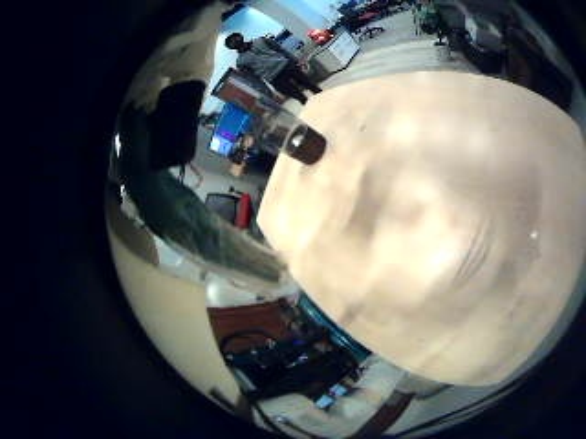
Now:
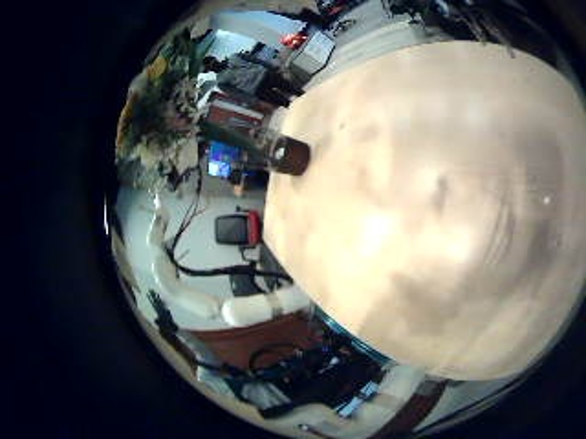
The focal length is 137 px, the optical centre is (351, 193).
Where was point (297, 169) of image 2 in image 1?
[310, 159]
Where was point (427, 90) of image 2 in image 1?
[442, 114]
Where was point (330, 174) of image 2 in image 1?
[341, 170]
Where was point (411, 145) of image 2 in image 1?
[420, 157]
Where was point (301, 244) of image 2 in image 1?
[298, 231]
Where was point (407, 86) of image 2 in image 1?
[425, 107]
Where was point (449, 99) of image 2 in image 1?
[459, 126]
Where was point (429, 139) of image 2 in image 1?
[436, 156]
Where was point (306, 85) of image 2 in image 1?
[323, 82]
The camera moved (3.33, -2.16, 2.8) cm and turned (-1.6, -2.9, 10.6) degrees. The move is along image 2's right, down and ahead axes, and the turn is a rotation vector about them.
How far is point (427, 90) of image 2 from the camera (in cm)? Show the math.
Match in image 1: (442, 114)
Lens distortion: too large to triangulate
Estimated depth ≈ 19.7 cm
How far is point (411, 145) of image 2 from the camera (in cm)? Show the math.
Match in image 1: (420, 157)
Lens distortion: too large to triangulate
Estimated depth ≈ 21.6 cm
